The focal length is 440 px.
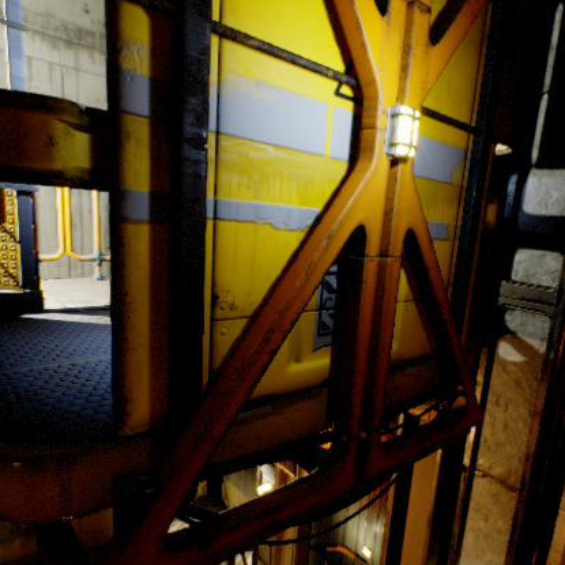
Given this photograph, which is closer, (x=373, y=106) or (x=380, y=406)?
(x=373, y=106)

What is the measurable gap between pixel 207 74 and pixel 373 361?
1.34 m

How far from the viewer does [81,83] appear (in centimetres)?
959

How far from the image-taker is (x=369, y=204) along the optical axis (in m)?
1.79

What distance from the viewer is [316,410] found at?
2018 mm

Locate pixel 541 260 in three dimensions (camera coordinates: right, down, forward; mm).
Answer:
(1919, -156, 3048)

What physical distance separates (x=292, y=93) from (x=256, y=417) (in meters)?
1.28

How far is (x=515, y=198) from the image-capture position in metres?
3.16

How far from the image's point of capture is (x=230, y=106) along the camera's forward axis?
154 centimetres

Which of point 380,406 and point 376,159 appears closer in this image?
point 376,159

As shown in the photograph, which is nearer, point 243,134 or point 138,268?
point 138,268

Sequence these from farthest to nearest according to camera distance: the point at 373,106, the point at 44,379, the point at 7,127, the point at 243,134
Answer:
the point at 44,379, the point at 373,106, the point at 243,134, the point at 7,127

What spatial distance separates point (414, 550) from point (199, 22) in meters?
4.50

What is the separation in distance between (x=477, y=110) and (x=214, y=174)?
5.57ft

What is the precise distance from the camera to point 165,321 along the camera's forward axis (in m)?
1.51

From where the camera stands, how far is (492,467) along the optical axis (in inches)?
133

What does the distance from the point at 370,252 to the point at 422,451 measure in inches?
50.9

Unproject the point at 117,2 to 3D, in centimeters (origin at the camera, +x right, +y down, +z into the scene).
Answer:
(-44, -76, 130)

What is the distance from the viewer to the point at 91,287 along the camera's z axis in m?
5.75

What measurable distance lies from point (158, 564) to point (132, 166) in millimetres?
1289

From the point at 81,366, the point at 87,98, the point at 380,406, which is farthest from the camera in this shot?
the point at 87,98

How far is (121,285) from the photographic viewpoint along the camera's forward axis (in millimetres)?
1412

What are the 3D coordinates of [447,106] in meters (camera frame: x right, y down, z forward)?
(0.86, -0.90, 2.25)
